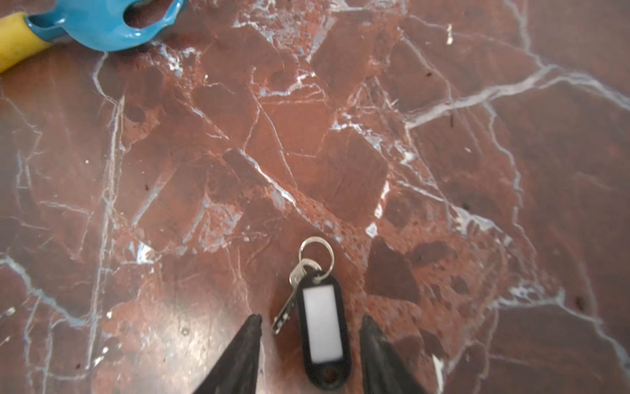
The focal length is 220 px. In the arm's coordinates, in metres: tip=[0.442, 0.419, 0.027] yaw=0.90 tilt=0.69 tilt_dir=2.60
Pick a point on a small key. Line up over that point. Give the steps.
Small key: pixel (298, 273)
Going straight down, the gripper lands at: (306, 318)
Error right in the image ≈ -0.004 m
Error up in the image ≈ 0.019 m
Image right, in the arm's axes = (cos(yaw), sin(yaw)) = (cos(0.90), sin(0.90)) = (0.622, 0.783)
Image up, in the arm's axes = (-sin(yaw), cos(yaw)) = (-0.783, 0.622)
Move = error right × image right + error up × image up = -0.004 × (0.622, 0.783) + 0.019 × (-0.783, 0.622) = (-0.017, 0.009) m
Target = tip + move = (0.442, 0.419) + (-0.017, 0.009) = (0.425, 0.428) m
Distance to move = √((-0.017)² + 0.009²) = 0.019 m
Lined up already (within 0.02 m)? 0.019 < 0.02, so yes
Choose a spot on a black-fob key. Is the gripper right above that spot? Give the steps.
Black-fob key: pixel (320, 302)
Going straight down, the gripper lands at: (306, 318)
Error right in the image ≈ 0.006 m
Error up in the image ≈ 0.006 m
Image right, in the arm's axes = (cos(yaw), sin(yaw)) = (cos(0.90), sin(0.90)) = (0.622, 0.783)
Image up, in the arm's axes = (-sin(yaw), cos(yaw)) = (-0.783, 0.622)
Move = error right × image right + error up × image up = 0.006 × (0.622, 0.783) + 0.006 × (-0.783, 0.622) = (-0.001, 0.008) m
Target = tip + move = (0.442, 0.419) + (-0.001, 0.008) = (0.441, 0.427) m
Distance to move = √((-0.001)² + 0.008²) = 0.008 m
Lined up (within 0.02 m)? 0.008 < 0.02, so yes
